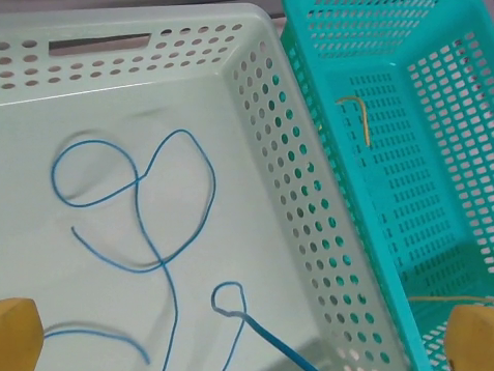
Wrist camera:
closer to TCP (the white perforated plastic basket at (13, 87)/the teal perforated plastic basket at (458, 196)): The white perforated plastic basket
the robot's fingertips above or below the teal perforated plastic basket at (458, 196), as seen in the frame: Below
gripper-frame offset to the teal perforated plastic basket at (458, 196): 0.241 m right, 0.151 m down and 0.330 m forward
